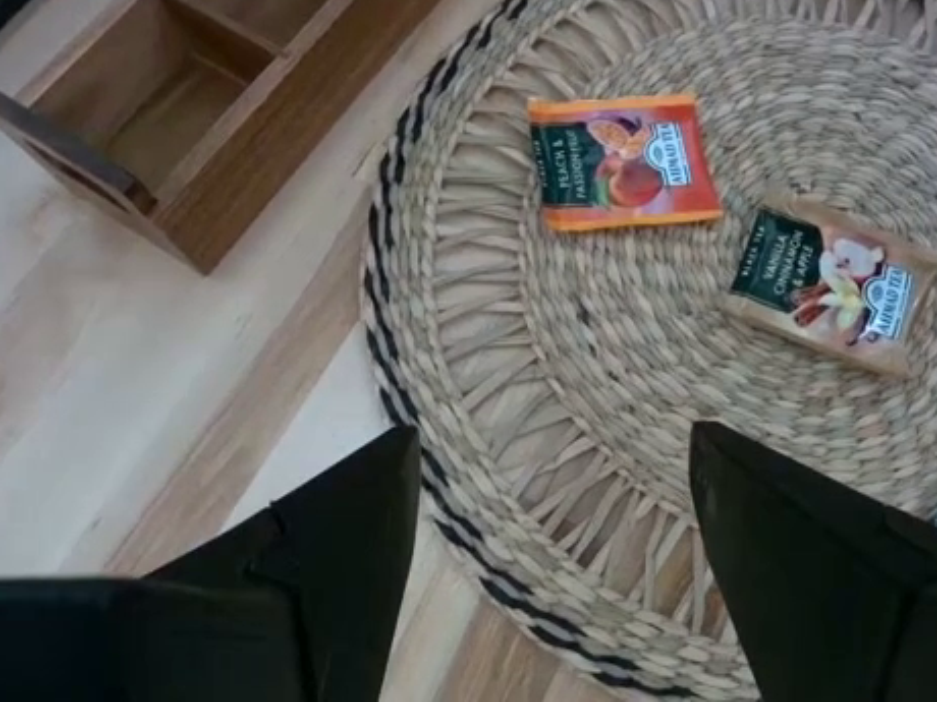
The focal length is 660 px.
Compared with the orange tea sachet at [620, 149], which side is the wooden tray at [176, 114] on in the image, left or right?
Answer:
Left
Is the orange tea sachet narrow enough for fingers limited to a 5 centimeters opening?
Answer:
No
